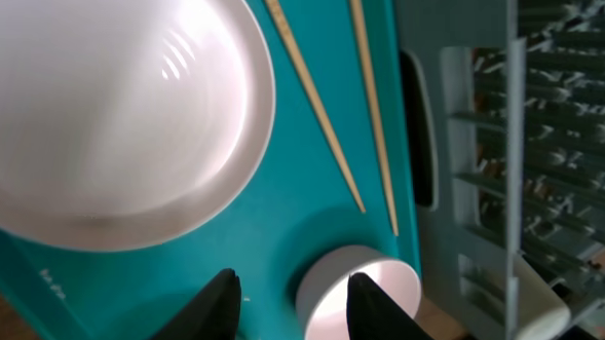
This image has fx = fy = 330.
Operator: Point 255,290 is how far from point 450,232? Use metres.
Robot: 0.18
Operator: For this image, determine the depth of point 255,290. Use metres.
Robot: 0.29
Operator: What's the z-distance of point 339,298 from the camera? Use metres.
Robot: 0.33
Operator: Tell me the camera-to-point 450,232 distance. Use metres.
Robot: 0.31
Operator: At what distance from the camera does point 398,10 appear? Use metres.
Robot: 0.24
